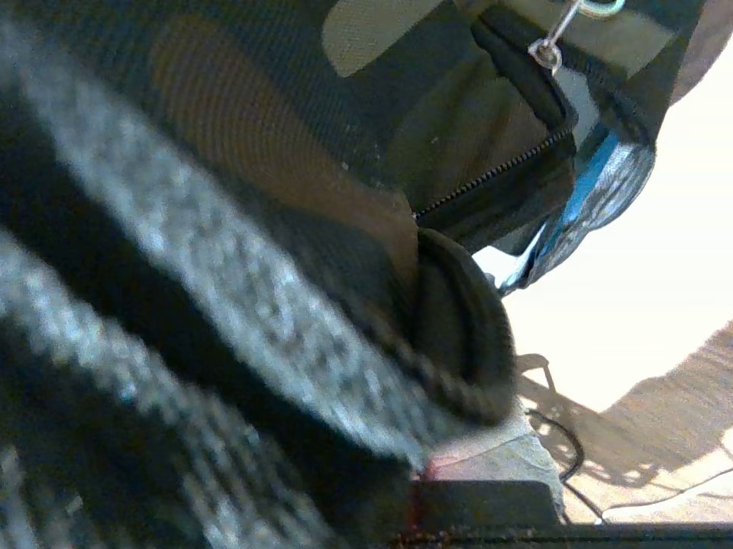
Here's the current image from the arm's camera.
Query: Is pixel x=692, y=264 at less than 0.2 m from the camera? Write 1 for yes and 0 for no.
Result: 0
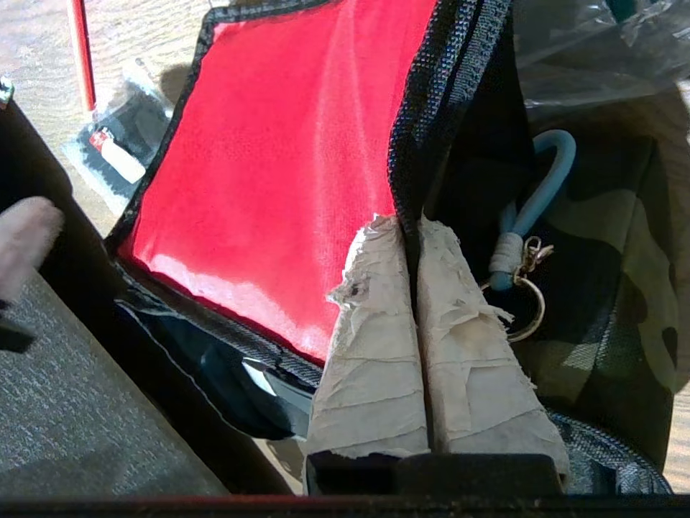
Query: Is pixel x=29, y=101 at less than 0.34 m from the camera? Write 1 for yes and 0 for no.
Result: 0
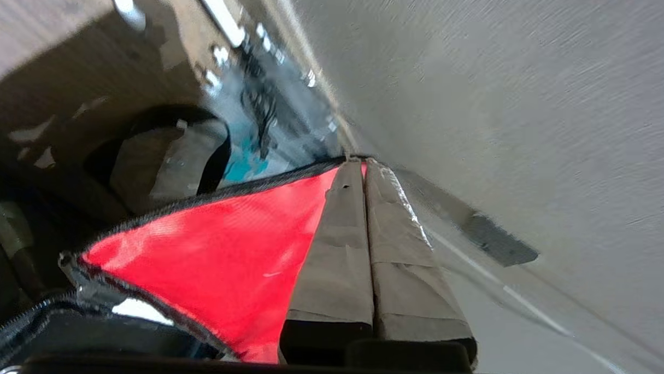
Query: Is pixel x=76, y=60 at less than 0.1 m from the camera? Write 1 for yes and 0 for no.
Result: 0
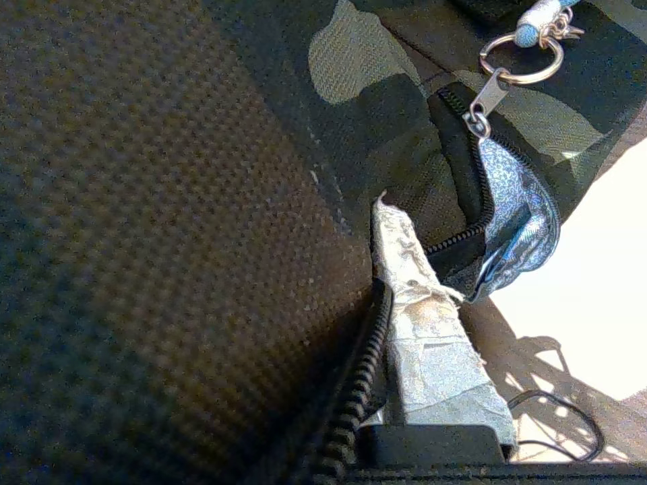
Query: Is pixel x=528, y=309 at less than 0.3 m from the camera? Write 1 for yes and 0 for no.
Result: 0
